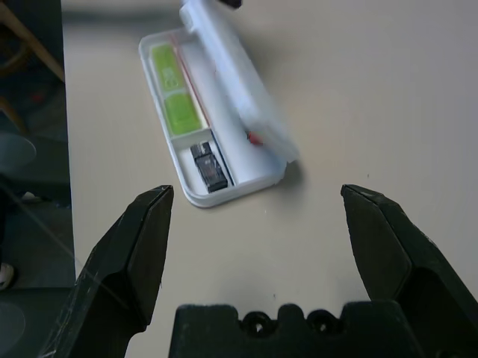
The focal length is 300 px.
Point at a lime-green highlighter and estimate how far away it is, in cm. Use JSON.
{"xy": [183, 121], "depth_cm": 26.8}
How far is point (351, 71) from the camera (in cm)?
31.2
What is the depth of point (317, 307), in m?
0.198
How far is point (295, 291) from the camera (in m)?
0.203
